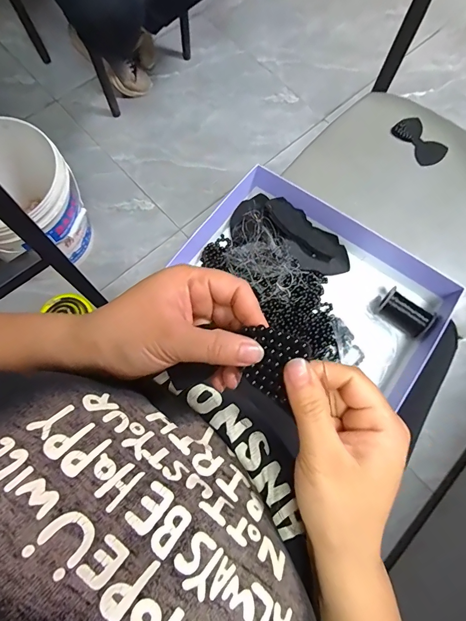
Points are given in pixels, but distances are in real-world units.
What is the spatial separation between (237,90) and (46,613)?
1.325 meters

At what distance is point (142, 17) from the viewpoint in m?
0.758

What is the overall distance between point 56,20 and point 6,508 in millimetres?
1476

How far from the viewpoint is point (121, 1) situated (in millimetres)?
715

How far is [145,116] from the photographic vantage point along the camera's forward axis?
3.799 feet

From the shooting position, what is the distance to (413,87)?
1301mm

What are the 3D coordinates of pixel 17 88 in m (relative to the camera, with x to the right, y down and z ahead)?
(-0.699, -0.720, 1.178)

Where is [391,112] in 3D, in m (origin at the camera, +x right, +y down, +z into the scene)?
(0.282, -0.355, 0.649)

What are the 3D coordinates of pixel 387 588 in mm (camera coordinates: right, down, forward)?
(88, 159, 208)

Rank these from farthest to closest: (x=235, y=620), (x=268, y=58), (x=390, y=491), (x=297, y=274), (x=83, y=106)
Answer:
(x=268, y=58), (x=83, y=106), (x=297, y=274), (x=390, y=491), (x=235, y=620)

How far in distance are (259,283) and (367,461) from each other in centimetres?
27.1

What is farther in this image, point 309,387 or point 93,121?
point 93,121

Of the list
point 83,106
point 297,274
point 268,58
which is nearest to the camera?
point 297,274

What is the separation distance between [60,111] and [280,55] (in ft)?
2.479

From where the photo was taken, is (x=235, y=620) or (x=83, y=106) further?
(x=83, y=106)

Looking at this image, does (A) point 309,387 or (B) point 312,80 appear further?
(B) point 312,80

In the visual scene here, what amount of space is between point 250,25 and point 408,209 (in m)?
1.111

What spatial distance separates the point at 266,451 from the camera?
0.284 m

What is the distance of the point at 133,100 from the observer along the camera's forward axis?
1164 millimetres

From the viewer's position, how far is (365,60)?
3.980 ft

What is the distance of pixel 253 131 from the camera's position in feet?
3.769

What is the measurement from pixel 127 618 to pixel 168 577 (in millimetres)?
22

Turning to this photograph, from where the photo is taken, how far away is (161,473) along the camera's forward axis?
0.656 feet
